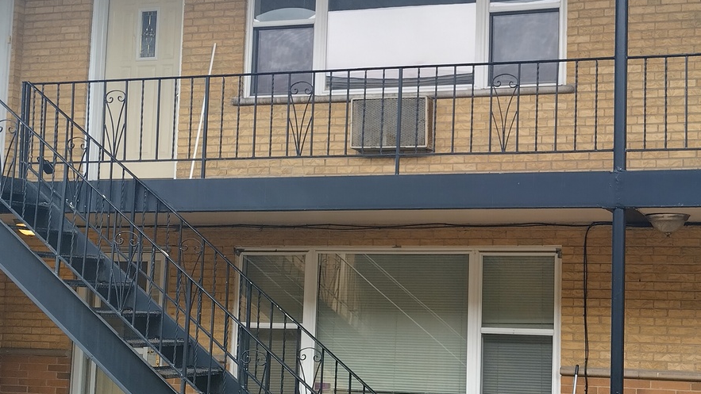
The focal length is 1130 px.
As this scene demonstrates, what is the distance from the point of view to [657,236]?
8.87m

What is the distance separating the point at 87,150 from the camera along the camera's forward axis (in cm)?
981

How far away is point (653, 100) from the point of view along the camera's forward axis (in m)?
8.98

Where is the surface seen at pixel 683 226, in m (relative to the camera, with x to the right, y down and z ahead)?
(2.62, 0.23, 8.75)

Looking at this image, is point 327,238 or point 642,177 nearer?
point 642,177

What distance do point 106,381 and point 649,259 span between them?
204 inches

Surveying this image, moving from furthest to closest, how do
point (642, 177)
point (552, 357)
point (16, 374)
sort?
1. point (16, 374)
2. point (552, 357)
3. point (642, 177)

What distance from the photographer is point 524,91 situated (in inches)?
365

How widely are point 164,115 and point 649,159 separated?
4.64 m

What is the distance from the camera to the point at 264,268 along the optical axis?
10.4 meters

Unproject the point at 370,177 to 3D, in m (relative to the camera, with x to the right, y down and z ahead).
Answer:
(0.15, -0.15, 8.48)

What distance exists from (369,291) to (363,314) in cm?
21

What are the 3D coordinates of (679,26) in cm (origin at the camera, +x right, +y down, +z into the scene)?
(266, -138, 896)

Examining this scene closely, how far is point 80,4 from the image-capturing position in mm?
11203

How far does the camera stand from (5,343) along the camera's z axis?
1101 centimetres

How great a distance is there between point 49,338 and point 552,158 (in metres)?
5.03

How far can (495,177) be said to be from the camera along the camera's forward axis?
8133 millimetres

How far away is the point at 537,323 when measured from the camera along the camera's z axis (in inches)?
366

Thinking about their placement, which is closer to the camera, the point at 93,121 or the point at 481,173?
the point at 481,173

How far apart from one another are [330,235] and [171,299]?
1607 mm

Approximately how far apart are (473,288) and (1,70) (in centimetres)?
510

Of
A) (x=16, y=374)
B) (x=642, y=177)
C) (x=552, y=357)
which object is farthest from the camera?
(x=16, y=374)
